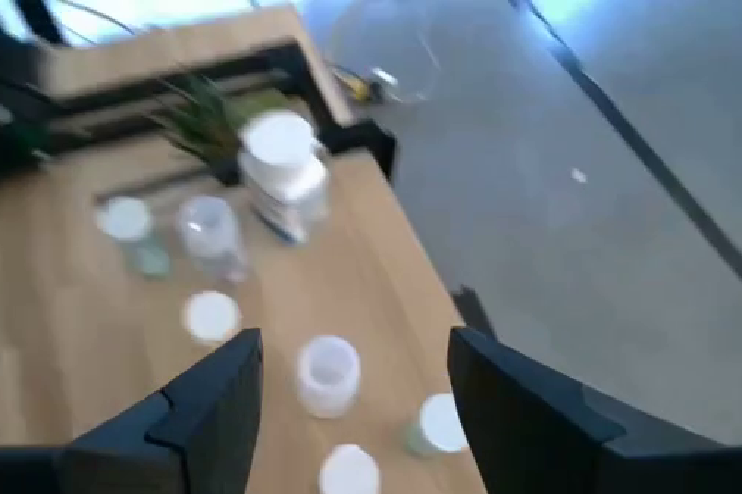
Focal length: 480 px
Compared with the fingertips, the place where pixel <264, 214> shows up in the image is higher.
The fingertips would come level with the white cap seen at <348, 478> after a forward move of 0.069 m.
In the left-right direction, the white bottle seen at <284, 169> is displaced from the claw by 0.030 m left.
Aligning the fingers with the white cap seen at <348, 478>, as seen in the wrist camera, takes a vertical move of 0.107 m down.
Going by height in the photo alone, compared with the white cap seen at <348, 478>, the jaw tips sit higher.
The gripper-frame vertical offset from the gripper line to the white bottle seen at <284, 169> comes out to 0.012 m up.
